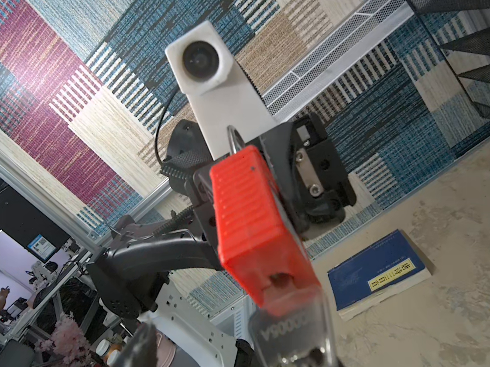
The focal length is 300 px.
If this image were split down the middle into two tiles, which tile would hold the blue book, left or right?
right
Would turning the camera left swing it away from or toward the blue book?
away from
